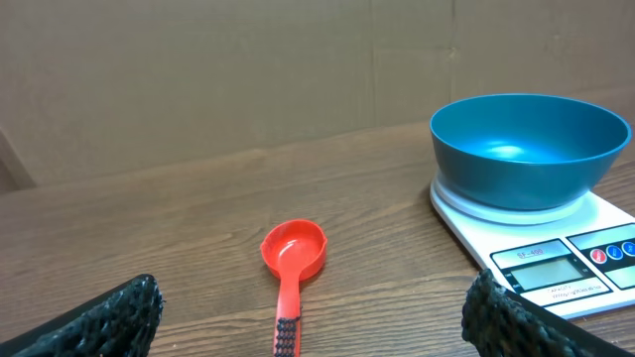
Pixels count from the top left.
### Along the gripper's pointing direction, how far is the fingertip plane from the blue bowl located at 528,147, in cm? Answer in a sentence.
Projected onto the approach axis, the distance from the fingertips to the blue bowl located at 528,147 comes to 28.6 cm.

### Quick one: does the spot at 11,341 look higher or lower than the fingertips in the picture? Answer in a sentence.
The spot at 11,341 is lower in the picture.

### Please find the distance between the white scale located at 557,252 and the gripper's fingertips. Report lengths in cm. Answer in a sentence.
Right now, the white scale located at 557,252 is 27.3 cm from the gripper tips.

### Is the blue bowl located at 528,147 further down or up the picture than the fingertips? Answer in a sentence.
In the picture, the blue bowl located at 528,147 appears further up.

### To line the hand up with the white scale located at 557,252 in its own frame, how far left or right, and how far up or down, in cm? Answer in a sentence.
To center the white scale located at 557,252 on the tool axis, the gripper moves 20.5 cm right and 10.4 cm down.

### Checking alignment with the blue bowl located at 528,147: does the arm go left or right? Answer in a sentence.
Measured against the claw, the blue bowl located at 528,147 lies right.

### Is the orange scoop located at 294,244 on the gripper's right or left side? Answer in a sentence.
Relative to my fingers, the orange scoop located at 294,244 is on my left.

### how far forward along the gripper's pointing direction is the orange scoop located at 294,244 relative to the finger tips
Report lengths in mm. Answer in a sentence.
Ignoring sideways offset, the orange scoop located at 294,244 is ahead of the fingertips along the gripper's pointing direction by 200 mm.

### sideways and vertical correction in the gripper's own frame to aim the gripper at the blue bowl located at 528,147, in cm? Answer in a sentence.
The sideways and vertical offset from the gripper's axis to the blue bowl located at 528,147 is 24.8 cm right and 6.0 cm down.

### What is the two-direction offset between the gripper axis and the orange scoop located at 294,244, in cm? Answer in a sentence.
The sideways and vertical offset from the gripper's axis to the orange scoop located at 294,244 is 2.5 cm left and 13.6 cm down.

